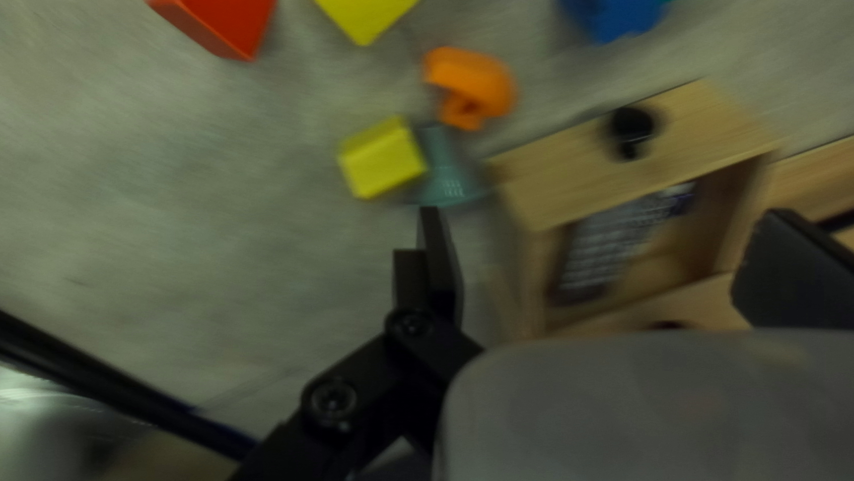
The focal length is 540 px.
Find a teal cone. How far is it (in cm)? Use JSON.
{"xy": [446, 173], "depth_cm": 31.8}
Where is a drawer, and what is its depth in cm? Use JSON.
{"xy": [633, 178], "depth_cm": 30.4}
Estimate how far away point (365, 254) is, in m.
0.398
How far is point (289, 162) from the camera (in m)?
0.321
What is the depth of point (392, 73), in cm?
29.4
